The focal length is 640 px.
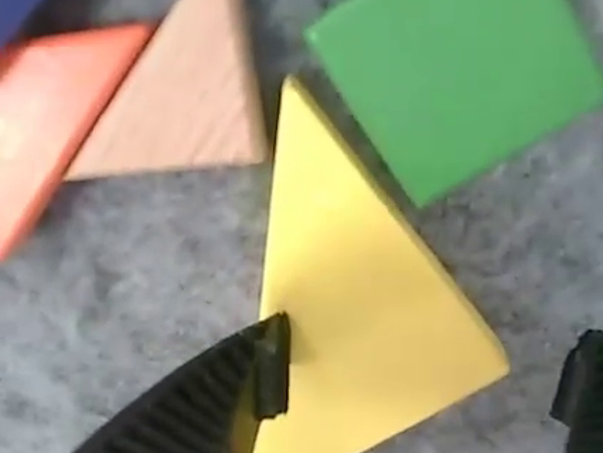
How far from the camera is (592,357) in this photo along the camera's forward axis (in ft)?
0.351

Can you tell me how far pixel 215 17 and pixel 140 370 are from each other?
73mm

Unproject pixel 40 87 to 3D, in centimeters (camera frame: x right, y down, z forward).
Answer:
(-3.9, -2.1, 9.6)

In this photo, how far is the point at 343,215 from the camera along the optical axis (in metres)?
0.106

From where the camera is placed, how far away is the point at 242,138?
0.097 metres

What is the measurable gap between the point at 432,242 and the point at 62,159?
0.063 meters

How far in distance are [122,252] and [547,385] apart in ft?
0.280

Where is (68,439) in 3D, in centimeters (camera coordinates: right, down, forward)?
(-4.9, 4.5, 13.9)

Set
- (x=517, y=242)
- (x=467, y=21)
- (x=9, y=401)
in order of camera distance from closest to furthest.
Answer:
(x=467, y=21), (x=517, y=242), (x=9, y=401)

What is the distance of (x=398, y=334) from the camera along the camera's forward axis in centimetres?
11.5

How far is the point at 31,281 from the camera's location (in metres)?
0.121

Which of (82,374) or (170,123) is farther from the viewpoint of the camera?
(82,374)

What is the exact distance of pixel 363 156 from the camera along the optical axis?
107 millimetres

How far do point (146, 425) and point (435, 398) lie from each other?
0.054 m

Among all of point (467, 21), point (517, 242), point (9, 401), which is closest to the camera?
point (467, 21)

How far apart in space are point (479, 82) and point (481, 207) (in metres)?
0.026

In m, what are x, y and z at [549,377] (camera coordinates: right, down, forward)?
(0.048, 0.029, 0.125)

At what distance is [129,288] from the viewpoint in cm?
12.1

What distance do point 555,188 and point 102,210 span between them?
0.256ft

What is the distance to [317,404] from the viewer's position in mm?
123

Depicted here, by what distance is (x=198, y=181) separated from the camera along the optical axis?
0.111 metres

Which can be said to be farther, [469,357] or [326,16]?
[469,357]

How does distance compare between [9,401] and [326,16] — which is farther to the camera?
[9,401]
